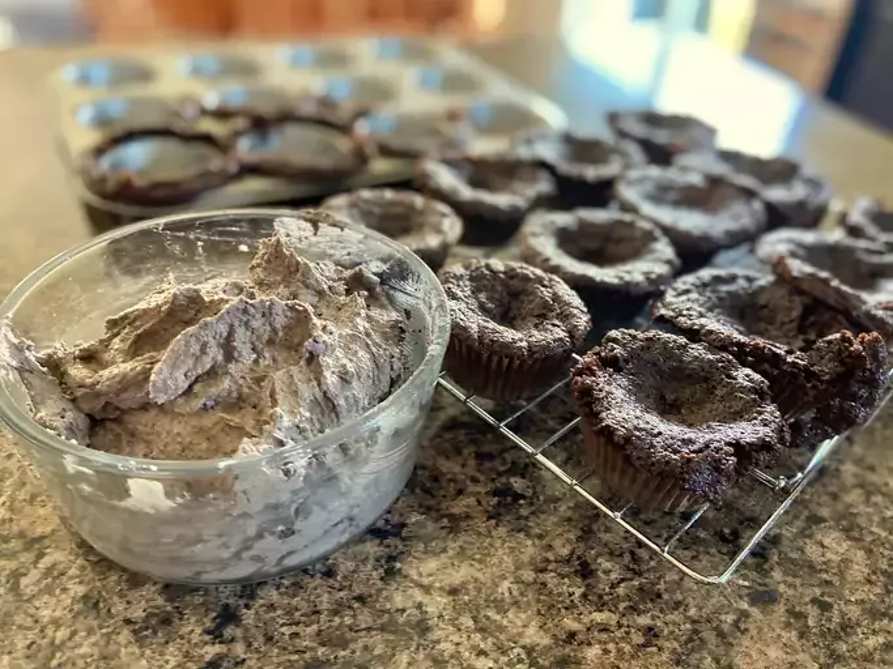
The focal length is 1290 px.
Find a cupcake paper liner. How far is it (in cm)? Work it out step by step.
Location: (634, 477)
Edge pixels: (583, 444), (689, 510)
Span in the image = sqrt((689 - 583)^2 + (510 - 444)^2) = 125 px
Real span: about 4.8 cm
Distance = focal length * real span / span in the image = 1290 * 4.8 / 125 = 49.5 cm
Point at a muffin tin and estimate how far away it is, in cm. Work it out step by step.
Location: (268, 89)
Edge pixels: (60, 116), (558, 109)
Span in the image = sqrt((558 - 60)^2 + (116 - 109)^2) = 498 px
Real span: about 33.3 cm
Distance = focal length * real span / span in the image = 1290 * 33.3 / 498 = 86.3 cm
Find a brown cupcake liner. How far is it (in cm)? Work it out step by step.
Location: (502, 373)
Edge pixels: (446, 367), (568, 374)
Span in the image = sqrt((568 - 446)^2 + (374 - 367)^2) = 122 px
Real span: about 5.1 cm
Distance = focal length * real span / span in the image = 1290 * 5.1 / 122 = 53.9 cm
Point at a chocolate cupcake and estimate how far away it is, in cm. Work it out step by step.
Location: (673, 418)
Edge pixels: (572, 384), (775, 455)
Span in the image = sqrt((775 - 572)^2 + (455 - 384)^2) = 215 px
Real span: about 8.5 cm
Distance = focal length * real span / span in the image = 1290 * 8.5 / 215 = 51.0 cm
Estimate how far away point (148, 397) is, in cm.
47.2
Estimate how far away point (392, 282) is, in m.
0.539
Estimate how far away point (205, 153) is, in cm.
76.2
